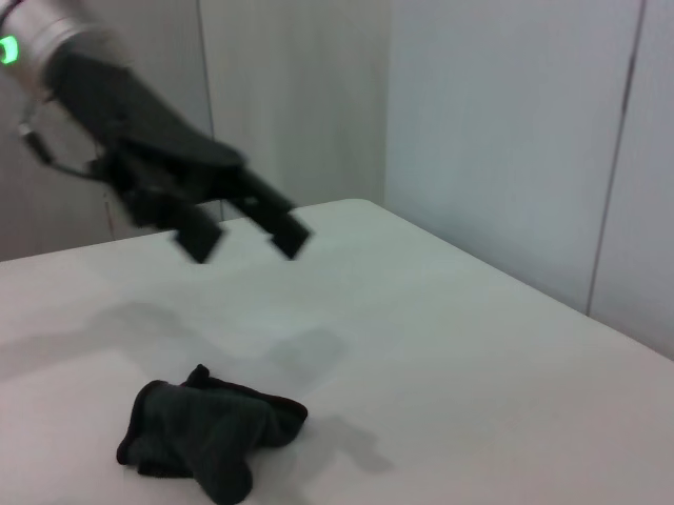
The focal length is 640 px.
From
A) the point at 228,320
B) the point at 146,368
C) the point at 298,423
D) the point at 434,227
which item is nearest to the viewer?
the point at 298,423

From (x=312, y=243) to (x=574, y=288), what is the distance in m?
0.300

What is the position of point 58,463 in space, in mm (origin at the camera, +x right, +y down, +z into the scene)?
(-188, 138, 425)

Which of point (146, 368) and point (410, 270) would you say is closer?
point (146, 368)

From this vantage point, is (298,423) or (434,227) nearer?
(298,423)

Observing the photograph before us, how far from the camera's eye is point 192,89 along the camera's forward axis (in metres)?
1.736

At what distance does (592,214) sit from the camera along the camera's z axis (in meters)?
0.626

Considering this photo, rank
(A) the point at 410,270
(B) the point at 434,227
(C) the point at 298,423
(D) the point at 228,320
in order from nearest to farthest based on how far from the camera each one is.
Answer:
(C) the point at 298,423 → (D) the point at 228,320 → (A) the point at 410,270 → (B) the point at 434,227

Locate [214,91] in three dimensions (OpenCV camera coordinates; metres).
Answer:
(-0.351, -0.444, 1.735)

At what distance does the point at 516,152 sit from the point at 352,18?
1.706 ft

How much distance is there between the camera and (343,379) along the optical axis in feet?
1.666

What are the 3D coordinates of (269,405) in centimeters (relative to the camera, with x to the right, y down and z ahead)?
(-5.1, 10.2, 43.3)

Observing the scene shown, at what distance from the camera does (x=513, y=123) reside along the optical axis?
69.9 cm

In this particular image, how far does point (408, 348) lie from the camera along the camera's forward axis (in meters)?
0.548

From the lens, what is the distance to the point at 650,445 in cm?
43.4

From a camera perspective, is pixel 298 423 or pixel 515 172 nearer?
pixel 298 423

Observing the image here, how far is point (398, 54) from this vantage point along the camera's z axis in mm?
868

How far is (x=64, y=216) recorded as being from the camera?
173.1cm

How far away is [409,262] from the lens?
28.07 inches

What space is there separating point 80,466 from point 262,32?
1.164m

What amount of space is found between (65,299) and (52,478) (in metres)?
0.265

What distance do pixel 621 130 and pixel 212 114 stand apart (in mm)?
1393

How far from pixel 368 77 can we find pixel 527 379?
28.19 inches
